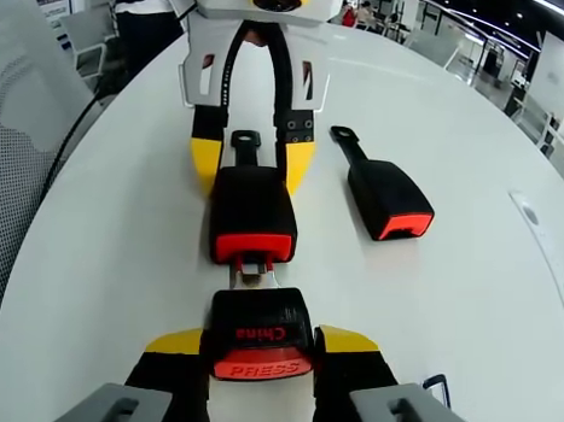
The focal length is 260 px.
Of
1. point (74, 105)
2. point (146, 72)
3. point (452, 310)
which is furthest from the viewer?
point (146, 72)

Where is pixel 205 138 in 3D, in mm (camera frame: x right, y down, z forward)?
(-48, -47, 154)

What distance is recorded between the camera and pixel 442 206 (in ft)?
0.732

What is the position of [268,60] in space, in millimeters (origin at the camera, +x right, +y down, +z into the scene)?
(-19, -306, 459)

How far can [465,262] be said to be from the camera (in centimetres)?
18.1

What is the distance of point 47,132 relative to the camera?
182mm

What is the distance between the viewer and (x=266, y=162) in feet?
0.742

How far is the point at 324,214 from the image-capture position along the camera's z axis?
19.4 cm

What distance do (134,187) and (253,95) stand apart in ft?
0.694

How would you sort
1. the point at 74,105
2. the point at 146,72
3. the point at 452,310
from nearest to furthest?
the point at 452,310
the point at 74,105
the point at 146,72

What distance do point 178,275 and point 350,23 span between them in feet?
16.034

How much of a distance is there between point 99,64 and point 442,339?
1.812 metres

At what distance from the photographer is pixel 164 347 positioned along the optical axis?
0.079 m

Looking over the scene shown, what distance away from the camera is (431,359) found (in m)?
0.124

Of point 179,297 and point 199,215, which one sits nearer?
point 179,297

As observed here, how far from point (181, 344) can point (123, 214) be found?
0.129 m

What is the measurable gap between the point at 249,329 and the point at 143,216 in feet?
0.391

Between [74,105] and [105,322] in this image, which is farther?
[74,105]

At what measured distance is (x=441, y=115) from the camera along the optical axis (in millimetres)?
402

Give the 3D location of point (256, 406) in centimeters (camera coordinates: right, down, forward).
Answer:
(-1.0, 9.8, 10.0)

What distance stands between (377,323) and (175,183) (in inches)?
7.16

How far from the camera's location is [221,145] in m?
0.160
